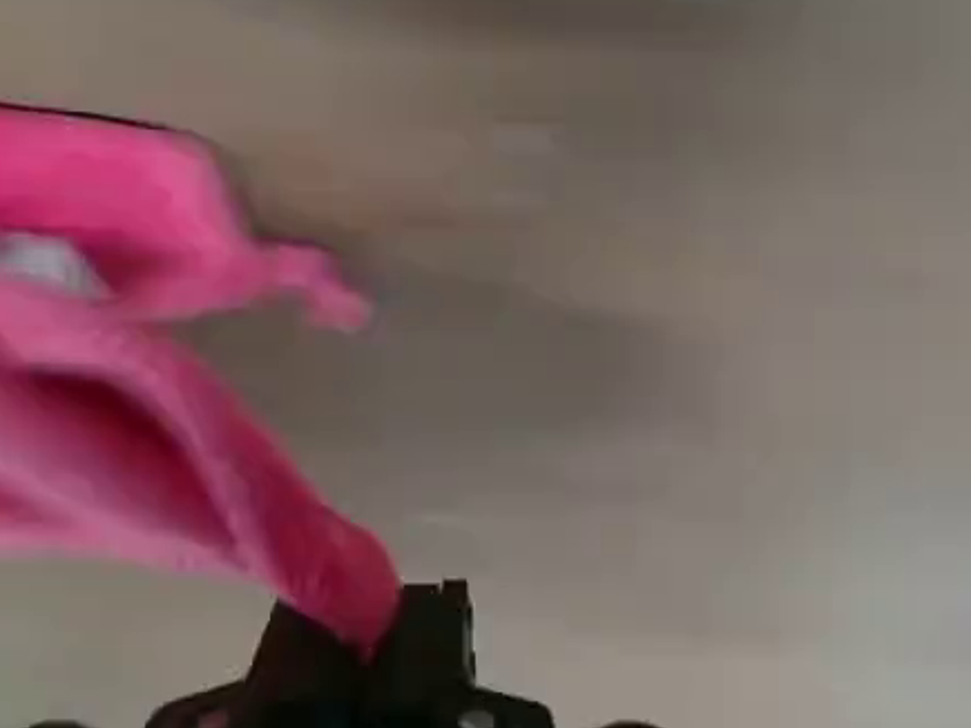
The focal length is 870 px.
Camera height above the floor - 16.9 centimeters
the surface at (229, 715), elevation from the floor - 11.4 centimeters
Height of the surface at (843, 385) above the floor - 0.0 centimeters
